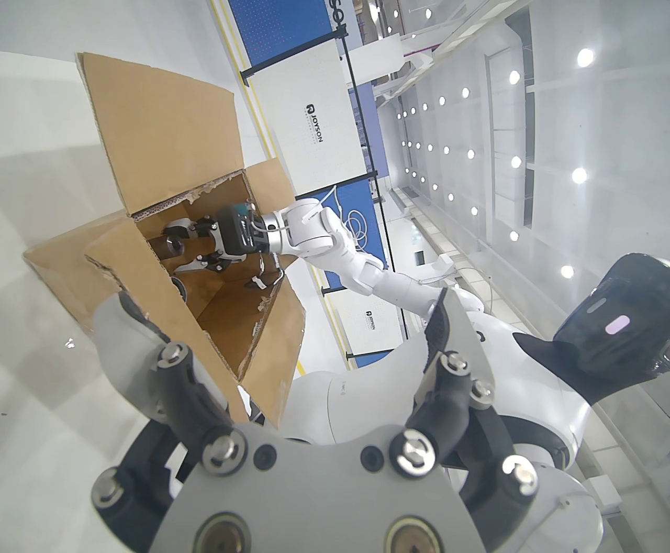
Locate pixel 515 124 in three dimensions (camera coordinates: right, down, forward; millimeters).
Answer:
(3592, -2887, 4348)

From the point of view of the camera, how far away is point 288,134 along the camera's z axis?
9.327 feet

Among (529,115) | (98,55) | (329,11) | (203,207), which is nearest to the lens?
(98,55)

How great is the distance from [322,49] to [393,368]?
3.09 meters

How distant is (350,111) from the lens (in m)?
2.63

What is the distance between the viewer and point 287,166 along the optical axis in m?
3.06

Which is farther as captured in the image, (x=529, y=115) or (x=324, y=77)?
(x=529, y=115)

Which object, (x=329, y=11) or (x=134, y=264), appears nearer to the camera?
(x=134, y=264)

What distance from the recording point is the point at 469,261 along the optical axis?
20.600ft

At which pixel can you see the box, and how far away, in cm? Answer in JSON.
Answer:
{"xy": [157, 115], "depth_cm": 23.4}

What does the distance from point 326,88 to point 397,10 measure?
12.573 feet

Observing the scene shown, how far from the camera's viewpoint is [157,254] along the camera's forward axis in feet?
1.30

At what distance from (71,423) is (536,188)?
617.9cm

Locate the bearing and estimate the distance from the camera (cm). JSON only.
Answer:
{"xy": [176, 246], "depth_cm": 40.6}

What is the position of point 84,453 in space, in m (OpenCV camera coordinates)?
(-0.269, 0.196, 0.260)

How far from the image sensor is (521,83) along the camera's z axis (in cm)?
397.7

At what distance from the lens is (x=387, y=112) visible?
6.62 metres

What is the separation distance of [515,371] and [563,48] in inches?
218.04

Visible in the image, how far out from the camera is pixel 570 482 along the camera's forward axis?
10.95 inches
